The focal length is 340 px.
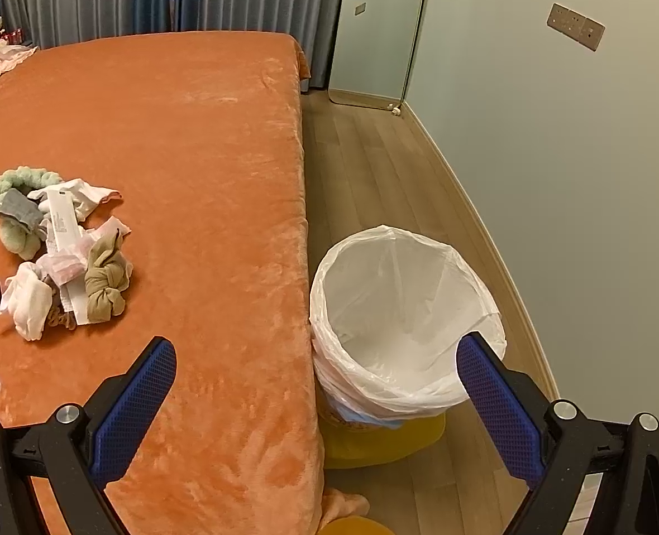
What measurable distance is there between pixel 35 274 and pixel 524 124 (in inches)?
53.47

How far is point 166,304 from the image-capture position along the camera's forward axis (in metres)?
0.383

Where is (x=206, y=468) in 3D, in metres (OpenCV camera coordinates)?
(-0.114, 0.194, 0.275)

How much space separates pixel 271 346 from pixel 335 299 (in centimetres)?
16.3

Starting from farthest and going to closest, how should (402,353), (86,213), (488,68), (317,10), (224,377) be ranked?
(317,10) > (488,68) > (402,353) > (86,213) > (224,377)

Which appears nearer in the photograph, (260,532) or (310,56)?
(260,532)

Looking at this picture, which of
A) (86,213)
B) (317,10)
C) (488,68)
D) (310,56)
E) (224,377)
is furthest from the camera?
(310,56)

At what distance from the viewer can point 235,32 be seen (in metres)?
1.256

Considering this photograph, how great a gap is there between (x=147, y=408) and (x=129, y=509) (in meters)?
0.268

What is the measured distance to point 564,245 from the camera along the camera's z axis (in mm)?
880

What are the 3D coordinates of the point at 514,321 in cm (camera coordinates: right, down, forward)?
(63.9, 19.4, 107.2)

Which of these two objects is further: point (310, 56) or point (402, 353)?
point (310, 56)

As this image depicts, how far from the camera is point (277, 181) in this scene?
57.5cm

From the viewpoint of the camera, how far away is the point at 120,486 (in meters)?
0.238

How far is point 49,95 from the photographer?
713 mm

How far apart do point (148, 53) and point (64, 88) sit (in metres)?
0.363

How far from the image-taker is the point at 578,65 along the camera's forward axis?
70.7 centimetres

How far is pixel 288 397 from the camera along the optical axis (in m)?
0.345

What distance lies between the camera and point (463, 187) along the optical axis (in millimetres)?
1445

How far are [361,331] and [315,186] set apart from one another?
2.962ft

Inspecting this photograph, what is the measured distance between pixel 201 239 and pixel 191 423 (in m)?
0.254

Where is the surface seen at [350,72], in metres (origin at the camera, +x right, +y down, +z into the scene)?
(0.140, -1.215, 1.924)
